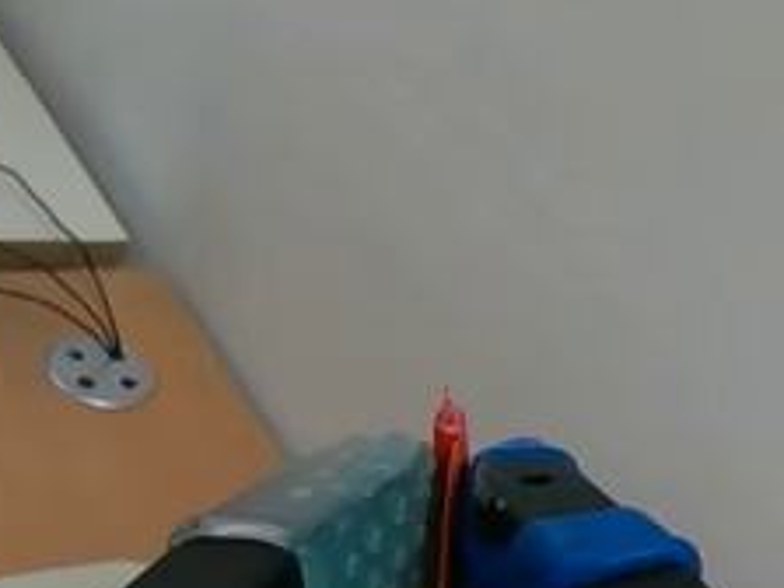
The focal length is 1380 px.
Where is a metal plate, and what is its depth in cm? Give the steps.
Location: (85, 372)
Endpoints: (47, 358), (150, 392)
Size in pixels = √((150 - 47)² + (392 - 358)²) = 108 px
Actual size ≈ 7.5 cm
Depth = focal length · actual size / size in pixels = 1380 · 7.5 / 108 = 95.8 cm
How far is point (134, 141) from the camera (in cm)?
109.8
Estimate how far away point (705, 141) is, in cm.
69.6
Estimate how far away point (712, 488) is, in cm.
72.6
